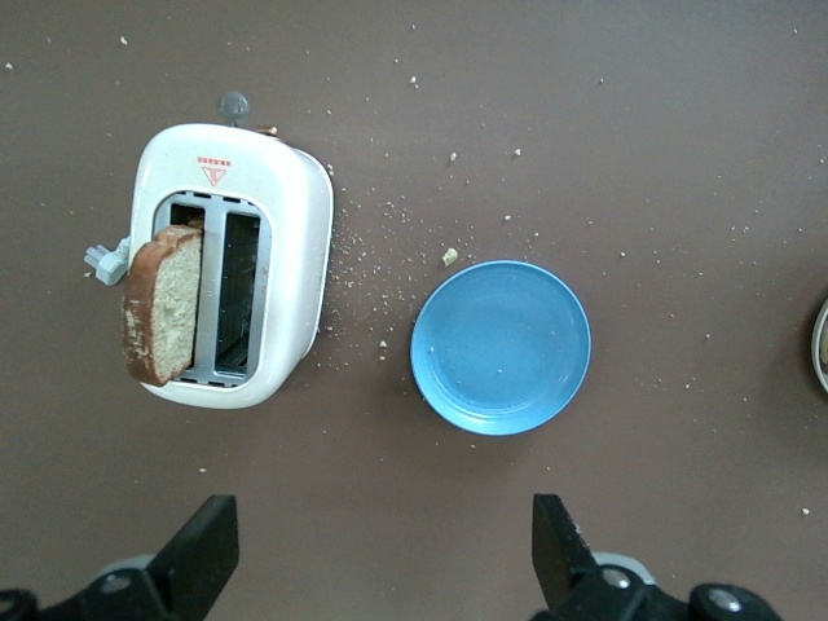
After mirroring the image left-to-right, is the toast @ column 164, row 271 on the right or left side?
Right.

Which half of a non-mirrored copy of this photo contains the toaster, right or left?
Left.

